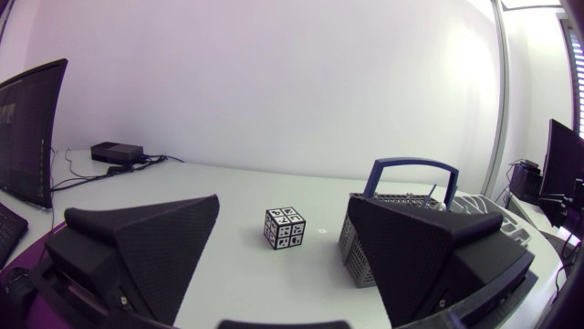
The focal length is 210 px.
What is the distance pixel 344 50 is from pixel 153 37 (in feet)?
2.618

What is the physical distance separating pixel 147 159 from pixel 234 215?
505 millimetres

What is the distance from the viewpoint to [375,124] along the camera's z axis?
0.794 metres

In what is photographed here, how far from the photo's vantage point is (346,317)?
0.708 ft

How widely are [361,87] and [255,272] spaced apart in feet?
2.409

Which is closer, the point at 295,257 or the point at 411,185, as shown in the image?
the point at 295,257

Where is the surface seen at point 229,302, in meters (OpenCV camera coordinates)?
(-0.078, 0.220, 0.231)

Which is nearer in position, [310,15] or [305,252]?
[305,252]

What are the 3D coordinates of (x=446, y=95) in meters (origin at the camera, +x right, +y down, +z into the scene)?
(0.820, -0.270, 0.776)

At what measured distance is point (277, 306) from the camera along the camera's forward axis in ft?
0.775

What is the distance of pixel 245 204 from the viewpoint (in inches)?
21.06

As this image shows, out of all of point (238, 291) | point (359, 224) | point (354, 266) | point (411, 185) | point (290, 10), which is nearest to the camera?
point (359, 224)

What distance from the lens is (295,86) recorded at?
2.446ft

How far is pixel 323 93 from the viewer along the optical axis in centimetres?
75.6

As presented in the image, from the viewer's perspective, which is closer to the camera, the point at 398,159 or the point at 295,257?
the point at 398,159

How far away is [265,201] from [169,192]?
283 mm

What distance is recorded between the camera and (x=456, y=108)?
0.793 m

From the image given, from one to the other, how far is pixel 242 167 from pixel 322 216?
40.9cm

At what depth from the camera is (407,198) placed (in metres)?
0.375

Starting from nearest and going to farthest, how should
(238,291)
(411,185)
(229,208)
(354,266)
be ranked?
(238,291)
(354,266)
(229,208)
(411,185)

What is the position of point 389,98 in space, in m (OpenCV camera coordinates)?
(0.444, -0.214, 0.770)

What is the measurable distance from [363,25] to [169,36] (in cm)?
80.0

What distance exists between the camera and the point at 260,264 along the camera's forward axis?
0.323m
